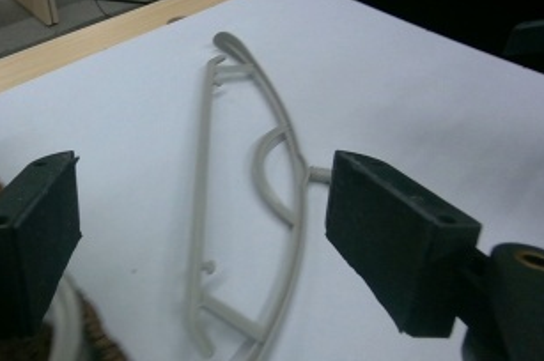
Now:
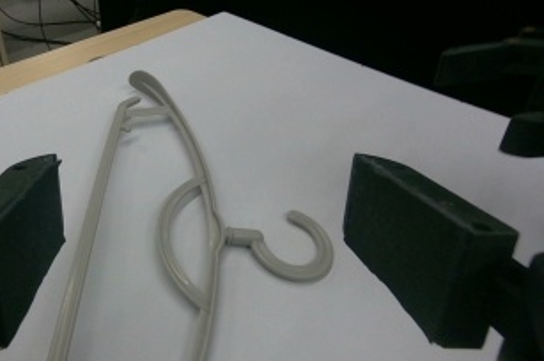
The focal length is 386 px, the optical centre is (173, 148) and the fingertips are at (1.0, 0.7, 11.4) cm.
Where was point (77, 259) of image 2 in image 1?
[196, 185]
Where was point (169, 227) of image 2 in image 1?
[261, 164]
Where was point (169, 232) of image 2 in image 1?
[261, 168]
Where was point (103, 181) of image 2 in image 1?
[206, 126]
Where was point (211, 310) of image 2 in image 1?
[302, 227]
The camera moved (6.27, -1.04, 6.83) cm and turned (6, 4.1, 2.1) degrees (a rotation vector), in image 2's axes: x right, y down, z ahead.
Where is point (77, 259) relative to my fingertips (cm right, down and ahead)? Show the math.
Same point in image 1: (196, 185)
Lens distortion: small
With the camera's turn undone = (196, 185) rotated by (-6, -4.1, -2.1) degrees = (171, 226)
Shift in x = 171 - 77 = 94 px
Pixels from centre = 171 - 173 = -2 px
Depth = (focal length * move right - pixels from centre * move ahead) / shift = (386 * 6.27 - (-2) * 6.83) / 94 = (2420.22 - (-13.66)) / 94 = 2433.88 / 94 = 25.9 cm
Right of the camera = (x - centre x) * depth / focal length = (77 - 173) * 25.9 / 386 = -6.4 cm
Down from the camera = (y - centre y) * depth / focal length = (259 - 148) * 25.9 / 386 = 7.4 cm
Offset = (right, down, depth) - fingertips = (-6.4, 7.4, 25.9) - (1.0, 0.7, 11.4) = (-7.4, 6.7, 14.5) cm
If I closed now, would that point be between the fingertips? no
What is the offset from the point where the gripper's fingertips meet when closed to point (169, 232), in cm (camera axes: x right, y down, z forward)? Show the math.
Same point in image 1: (261, 168)
Lens distortion: small
With the camera's turn undone = (261, 168) rotated by (-6, -4.1, -2.1) degrees = (235, 206)
Shift in x = 235 - 169 = 66 px
Pixels from centre = 235 - 173 = 62 px
Depth = (focal length * move right - pixels from centre * move ahead) / shift = (386 * 6.27 - 62 * 6.83) / 66 = (2420.22 - 423.46) / 66 = 1996.76 / 66 = 30.3 cm
Right of the camera = (x - centre x) * depth / focal length = (169 - 173) * 30.3 / 386 = -0.3 cm
Down from the camera = (y - centre y) * depth / focal length = (232 - 148) * 30.3 / 386 = 6.6 cm
Offset = (right, down, depth) - fingertips = (-0.3, 6.6, 30.3) - (1.0, 0.7, 11.4) = (-1.3, 5.9, 18.9) cm
If I closed now, would that point be between the fingertips? no
